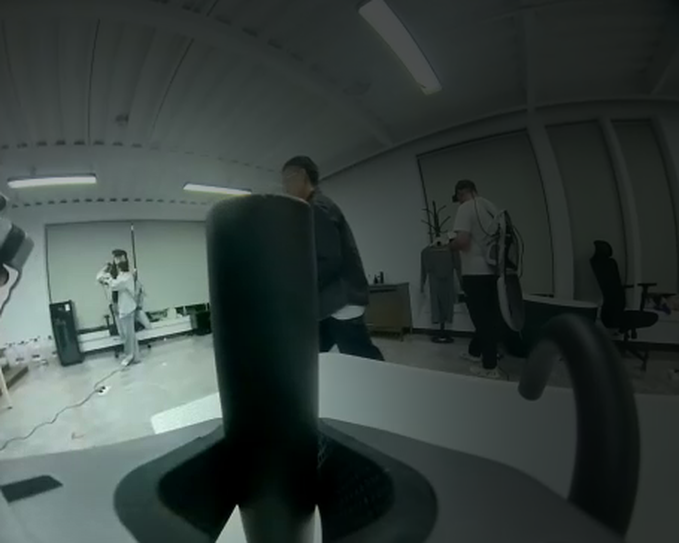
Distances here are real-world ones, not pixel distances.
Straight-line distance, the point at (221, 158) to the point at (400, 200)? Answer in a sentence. It comes to 251 cm.
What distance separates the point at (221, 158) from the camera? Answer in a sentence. It's 274 cm away.
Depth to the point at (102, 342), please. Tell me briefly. 230 cm.
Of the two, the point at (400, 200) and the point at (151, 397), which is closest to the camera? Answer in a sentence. Pretty sure it's the point at (151, 397).
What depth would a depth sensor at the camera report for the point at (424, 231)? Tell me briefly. Close to 298 cm.
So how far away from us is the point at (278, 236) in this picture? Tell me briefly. 10 cm or so.
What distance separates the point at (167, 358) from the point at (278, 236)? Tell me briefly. Just about 332 cm.
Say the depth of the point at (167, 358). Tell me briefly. 228 cm or so.
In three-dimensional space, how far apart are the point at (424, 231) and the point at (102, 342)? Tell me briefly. Somewhere around 528 cm.
